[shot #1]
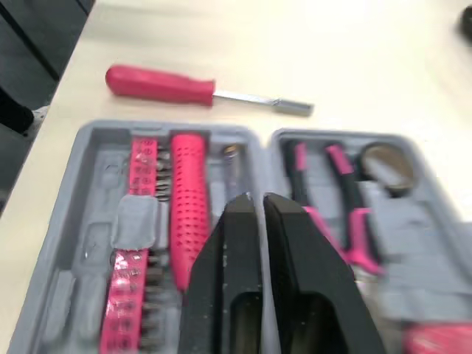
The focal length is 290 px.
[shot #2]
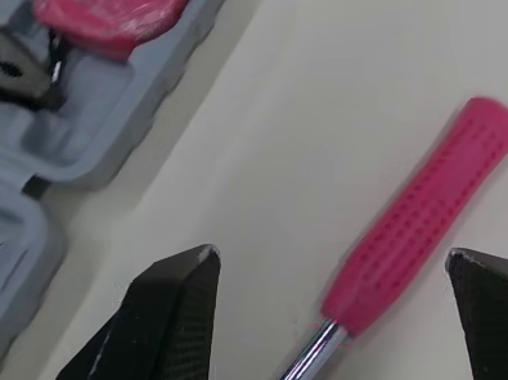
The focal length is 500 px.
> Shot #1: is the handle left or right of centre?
Left.
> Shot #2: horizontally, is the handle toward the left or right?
Right.
